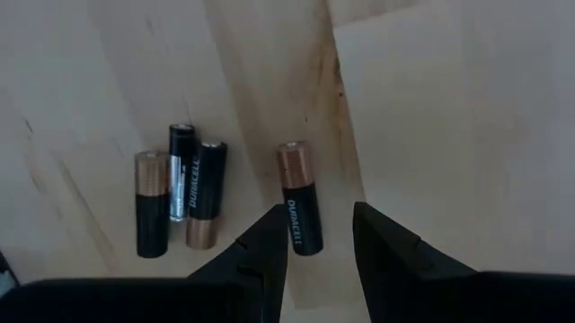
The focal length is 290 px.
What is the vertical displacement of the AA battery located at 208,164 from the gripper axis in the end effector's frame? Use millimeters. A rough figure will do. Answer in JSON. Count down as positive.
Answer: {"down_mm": -13}
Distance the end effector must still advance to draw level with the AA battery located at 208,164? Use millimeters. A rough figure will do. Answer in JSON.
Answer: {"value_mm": 17}
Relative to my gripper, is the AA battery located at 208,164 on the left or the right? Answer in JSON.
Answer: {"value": "left"}
